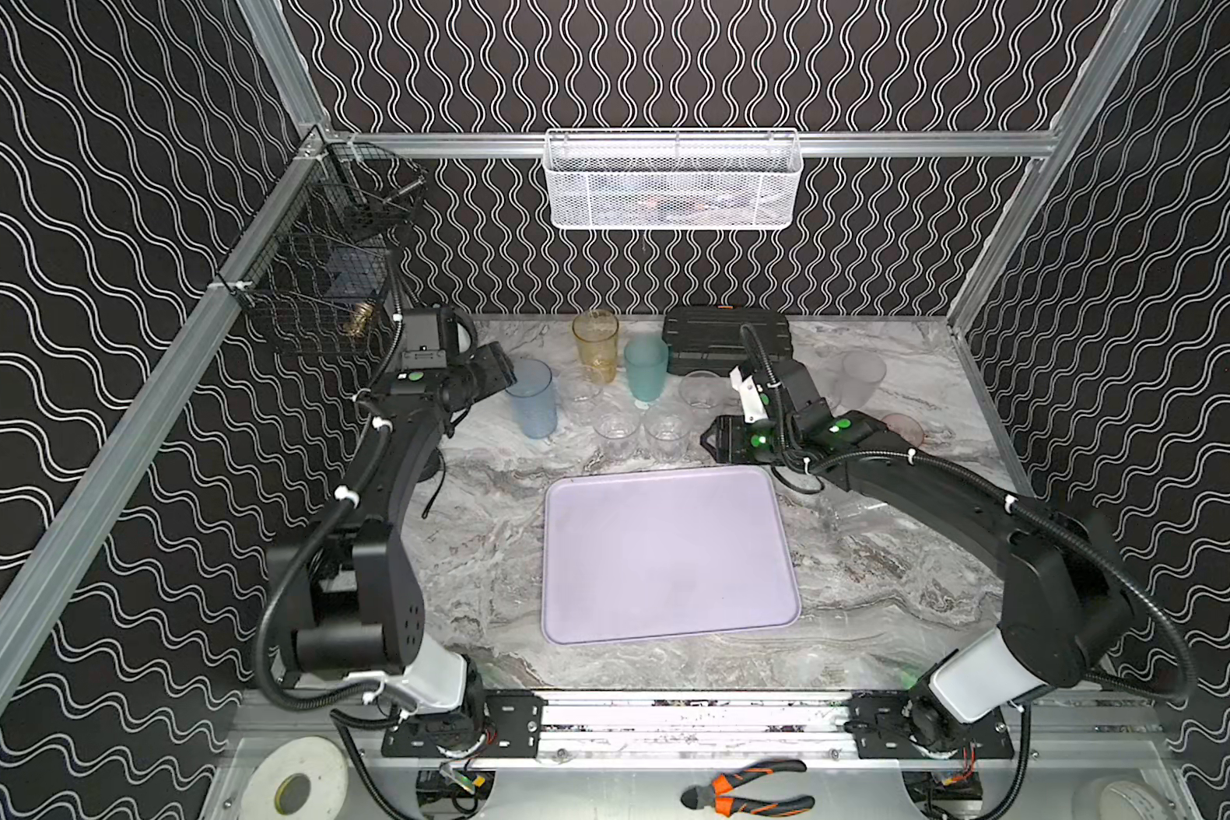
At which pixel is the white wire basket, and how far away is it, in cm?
(653, 180), 61.5 cm
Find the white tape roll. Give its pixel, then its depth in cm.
(315, 758), 73.1 cm
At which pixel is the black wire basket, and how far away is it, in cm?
(317, 267), 95.2 cm
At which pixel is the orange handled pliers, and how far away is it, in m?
(717, 794), 0.701 m
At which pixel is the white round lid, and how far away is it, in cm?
(1112, 797), 71.4 cm
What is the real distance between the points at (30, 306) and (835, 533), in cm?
148.4
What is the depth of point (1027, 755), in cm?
70.8
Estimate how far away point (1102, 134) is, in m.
0.877
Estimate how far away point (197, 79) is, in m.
0.701
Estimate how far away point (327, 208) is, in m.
1.000
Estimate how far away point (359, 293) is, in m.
0.861
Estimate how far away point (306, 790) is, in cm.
71.0
